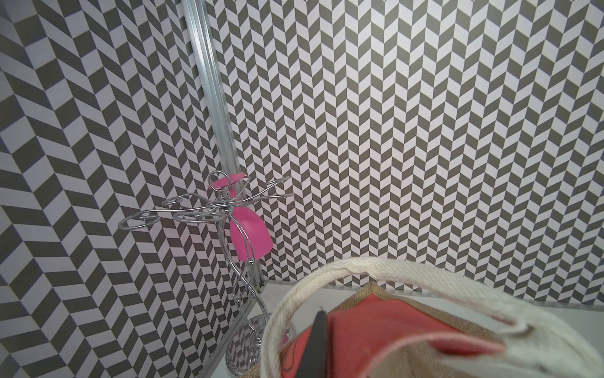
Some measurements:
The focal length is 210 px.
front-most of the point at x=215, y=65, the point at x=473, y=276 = The point at x=215, y=65
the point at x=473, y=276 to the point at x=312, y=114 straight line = 54.2 cm
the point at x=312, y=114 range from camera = 47.0 cm
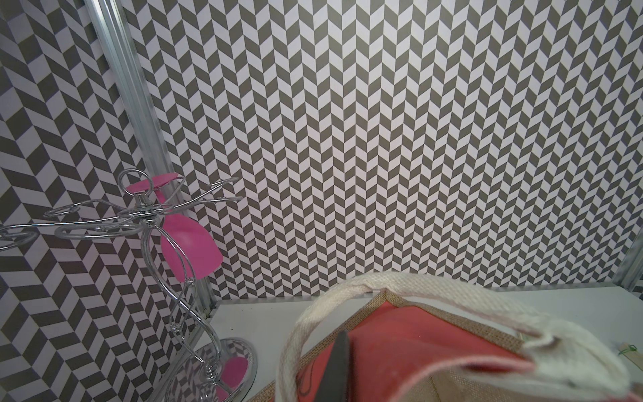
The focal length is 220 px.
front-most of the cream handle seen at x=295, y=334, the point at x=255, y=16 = The cream handle seen at x=295, y=334
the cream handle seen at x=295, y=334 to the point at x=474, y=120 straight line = 51.7 cm
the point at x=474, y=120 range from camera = 45.8 cm
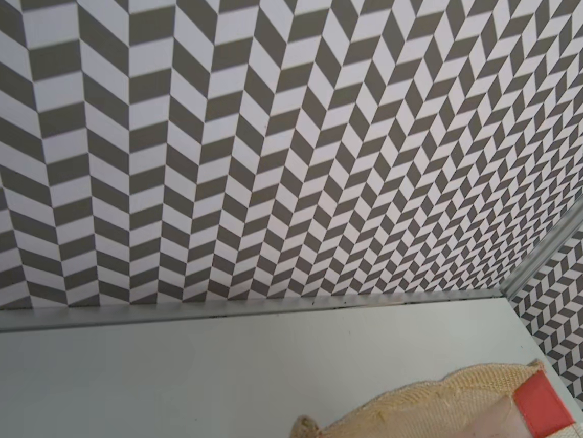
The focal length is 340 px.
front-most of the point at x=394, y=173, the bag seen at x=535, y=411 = The bag seen at x=535, y=411
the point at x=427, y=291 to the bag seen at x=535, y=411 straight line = 43.6 cm
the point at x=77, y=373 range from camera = 39.3 cm
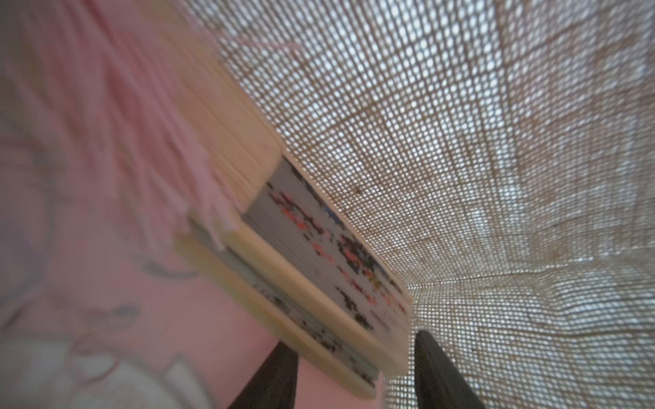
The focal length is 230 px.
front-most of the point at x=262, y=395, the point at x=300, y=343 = The point at x=262, y=395
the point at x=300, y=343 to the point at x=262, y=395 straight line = 3.5 cm
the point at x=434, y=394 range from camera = 6.8 cm
